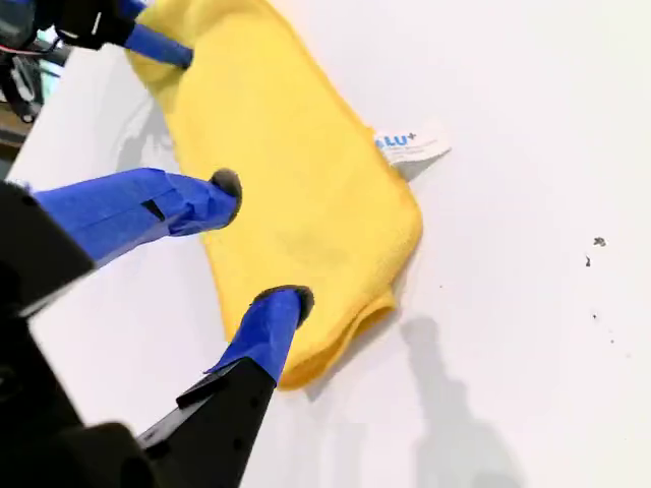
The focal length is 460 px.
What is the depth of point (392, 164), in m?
0.253
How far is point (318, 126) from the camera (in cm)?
29.0
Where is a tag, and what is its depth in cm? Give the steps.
Position in the image: (410, 151)
Endpoints: (388, 161), (437, 122)
Apparent span = sqrt((437 - 388)^2 + (161 - 122)^2) = 63 px
Actual span ≈ 3.3 cm
Depth = focal length * actual span / apparent span = 460 * 3.3 / 63 = 24.1 cm
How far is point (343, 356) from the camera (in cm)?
25.8
